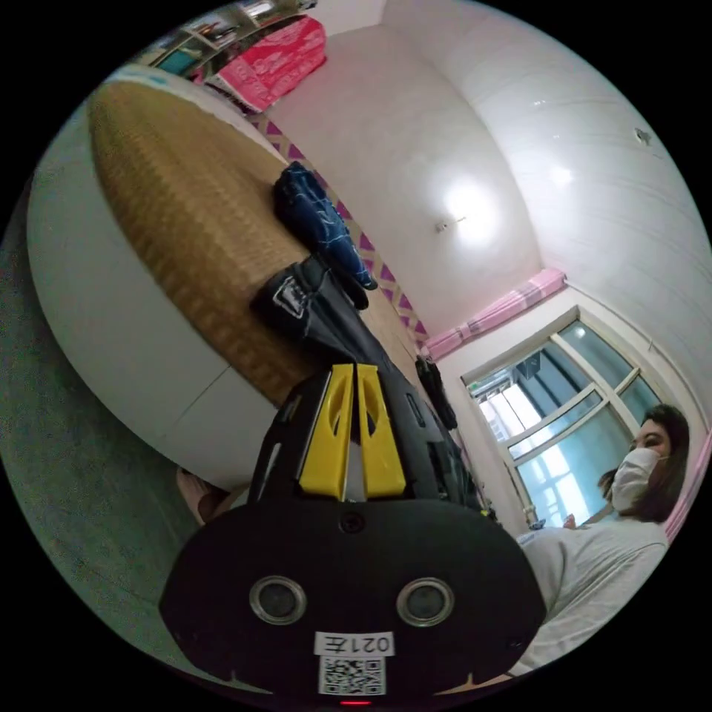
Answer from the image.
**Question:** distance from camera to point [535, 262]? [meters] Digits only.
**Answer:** 2.00

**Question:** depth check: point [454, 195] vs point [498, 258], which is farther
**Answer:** point [498, 258]

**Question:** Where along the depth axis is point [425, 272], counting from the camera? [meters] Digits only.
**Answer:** 2.22

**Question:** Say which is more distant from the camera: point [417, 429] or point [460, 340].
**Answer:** point [460, 340]

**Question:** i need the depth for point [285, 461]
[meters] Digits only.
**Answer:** 0.07

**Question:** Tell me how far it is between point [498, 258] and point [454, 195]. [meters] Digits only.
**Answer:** 0.93

